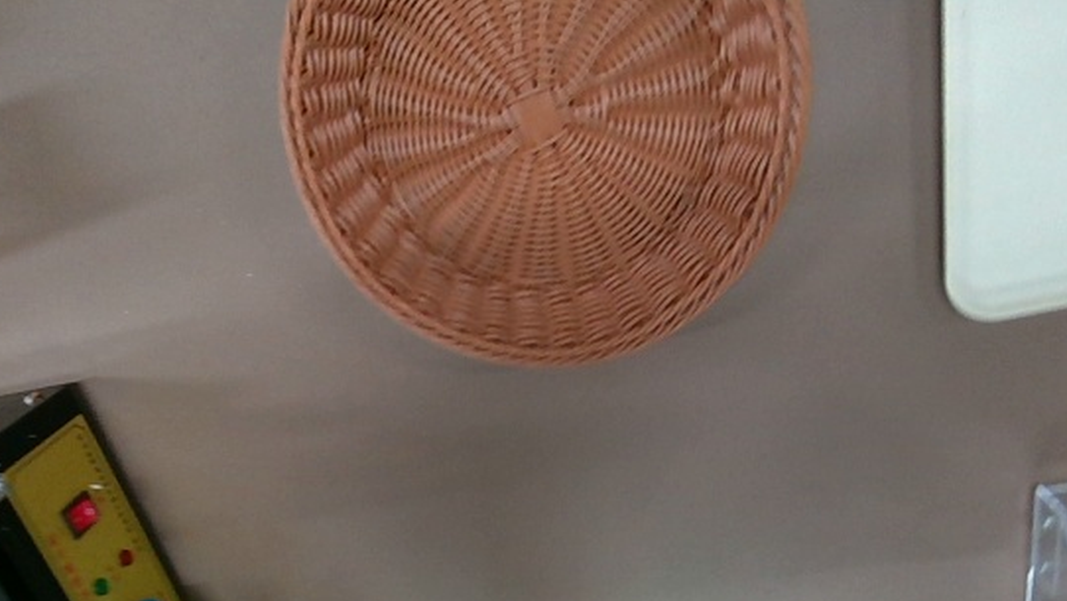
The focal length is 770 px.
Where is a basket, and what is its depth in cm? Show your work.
Pixel: (548, 129)
Edges: (288, 148), (800, 148)
Apparent size = 800 - 288 = 512 px
Actual size ≈ 28.8 cm
Distance = focal length · actual size / apparent size = 770 · 28.8 / 512 = 43.3 cm
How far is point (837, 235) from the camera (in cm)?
48.9
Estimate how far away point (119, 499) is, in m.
0.61
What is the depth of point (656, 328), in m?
0.47
